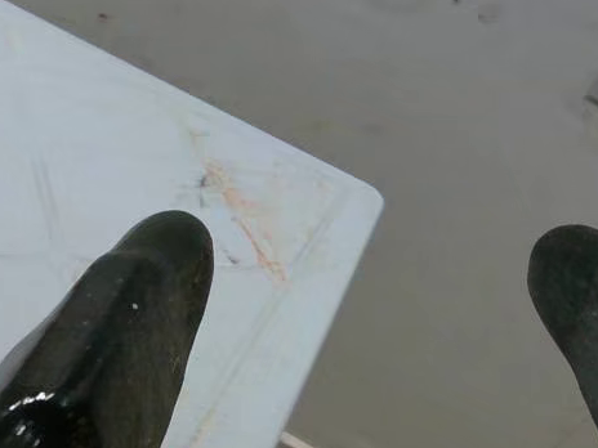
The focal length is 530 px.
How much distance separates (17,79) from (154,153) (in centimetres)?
12.6

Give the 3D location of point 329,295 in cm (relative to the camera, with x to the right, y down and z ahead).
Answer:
(2.0, 4.5, 32.9)

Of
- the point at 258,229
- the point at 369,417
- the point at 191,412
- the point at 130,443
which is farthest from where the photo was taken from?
the point at 369,417

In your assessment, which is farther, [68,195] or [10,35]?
[10,35]

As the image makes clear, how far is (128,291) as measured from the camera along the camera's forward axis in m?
0.07

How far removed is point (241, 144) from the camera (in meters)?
0.45

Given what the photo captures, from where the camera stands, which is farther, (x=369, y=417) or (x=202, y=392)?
(x=369, y=417)

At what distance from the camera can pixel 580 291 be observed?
8.4cm

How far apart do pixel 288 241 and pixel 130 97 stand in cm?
19.9

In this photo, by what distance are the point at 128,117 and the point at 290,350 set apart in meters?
0.24

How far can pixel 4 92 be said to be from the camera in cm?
38.8

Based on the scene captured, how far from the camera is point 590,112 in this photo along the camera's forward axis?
590mm

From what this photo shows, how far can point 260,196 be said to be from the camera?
1.303 feet

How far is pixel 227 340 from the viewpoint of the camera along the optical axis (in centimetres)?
27.1

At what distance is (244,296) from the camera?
0.30 meters

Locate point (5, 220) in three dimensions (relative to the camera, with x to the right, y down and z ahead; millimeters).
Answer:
(-154, -2, 286)

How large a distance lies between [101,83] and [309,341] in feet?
0.98

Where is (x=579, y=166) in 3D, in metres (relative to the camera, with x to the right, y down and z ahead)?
(0.350, -0.071, 0.623)

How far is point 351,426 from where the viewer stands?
37.17 inches

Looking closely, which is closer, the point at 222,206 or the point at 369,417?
the point at 222,206

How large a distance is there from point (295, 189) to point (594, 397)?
0.35 metres

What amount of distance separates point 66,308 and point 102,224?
0.832ft

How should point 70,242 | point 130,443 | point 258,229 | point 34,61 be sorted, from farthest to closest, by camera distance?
point 34,61 > point 258,229 > point 70,242 > point 130,443
